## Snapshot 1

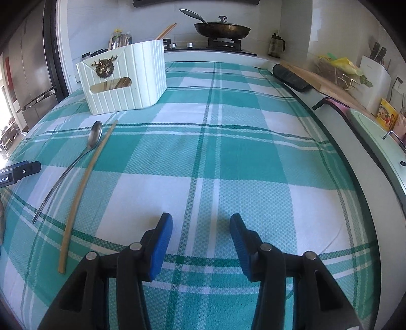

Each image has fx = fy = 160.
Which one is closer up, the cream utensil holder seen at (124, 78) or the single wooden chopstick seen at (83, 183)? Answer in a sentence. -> The single wooden chopstick is closer.
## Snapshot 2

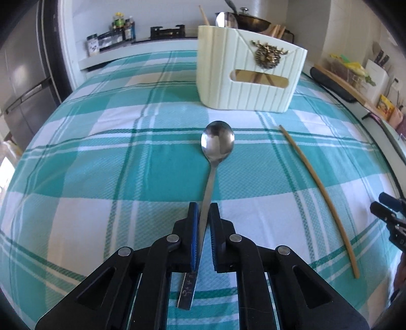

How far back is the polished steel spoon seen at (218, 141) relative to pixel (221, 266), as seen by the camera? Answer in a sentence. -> Depth difference is 9.7 centimetres.
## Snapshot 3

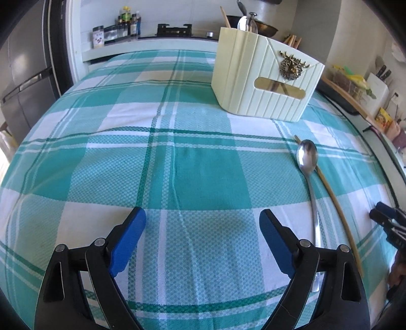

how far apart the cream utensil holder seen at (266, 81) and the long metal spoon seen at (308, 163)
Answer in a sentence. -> It comes to 12.0 centimetres.
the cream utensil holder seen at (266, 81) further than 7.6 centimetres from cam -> Yes.
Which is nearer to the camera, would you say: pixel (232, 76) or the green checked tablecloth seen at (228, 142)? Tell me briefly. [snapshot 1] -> The green checked tablecloth seen at (228, 142), it seems.
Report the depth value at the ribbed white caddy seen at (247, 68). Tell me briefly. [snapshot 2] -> About 17.0 centimetres from the camera.
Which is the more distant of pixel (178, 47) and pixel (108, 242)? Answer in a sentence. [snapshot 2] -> Pixel (178, 47) is the more distant one.
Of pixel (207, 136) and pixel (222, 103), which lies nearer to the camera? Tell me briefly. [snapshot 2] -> Pixel (207, 136).
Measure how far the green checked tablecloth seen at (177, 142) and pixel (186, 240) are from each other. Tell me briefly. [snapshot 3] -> Somewhere around 10.2 centimetres.
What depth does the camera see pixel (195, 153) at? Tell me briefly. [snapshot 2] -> 16.6 centimetres.
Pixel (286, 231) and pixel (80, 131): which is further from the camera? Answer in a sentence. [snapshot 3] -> I'd go with pixel (80, 131).
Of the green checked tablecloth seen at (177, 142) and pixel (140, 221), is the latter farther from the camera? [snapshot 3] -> No.
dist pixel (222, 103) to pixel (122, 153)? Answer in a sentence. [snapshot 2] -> It comes to 15.2 centimetres.
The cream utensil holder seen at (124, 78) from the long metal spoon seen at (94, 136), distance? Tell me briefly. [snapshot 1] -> approx 11.1 centimetres
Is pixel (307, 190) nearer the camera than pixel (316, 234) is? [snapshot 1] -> No.
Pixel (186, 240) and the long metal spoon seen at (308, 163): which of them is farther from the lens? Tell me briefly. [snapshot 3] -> the long metal spoon seen at (308, 163)
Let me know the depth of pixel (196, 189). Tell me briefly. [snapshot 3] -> 13.5 centimetres, roughly.
